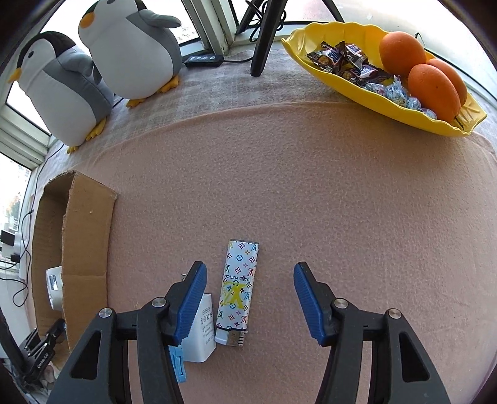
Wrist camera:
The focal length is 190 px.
For the patterned lighter at (237, 289), is its width over 5 cm?
Options: Yes | No
Answer: No
